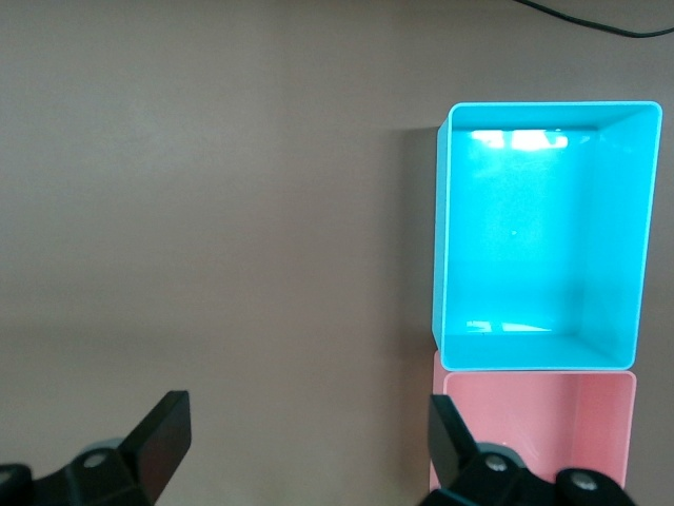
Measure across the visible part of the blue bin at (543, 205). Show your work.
Physical span ≈ 32.3 cm
Edges: (543, 369), (549, 104)
Span in the image = √((549 - 543)² + (369 - 104)²) = 265 px
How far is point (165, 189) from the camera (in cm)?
57.6
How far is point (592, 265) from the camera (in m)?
0.572
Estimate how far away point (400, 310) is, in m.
0.596
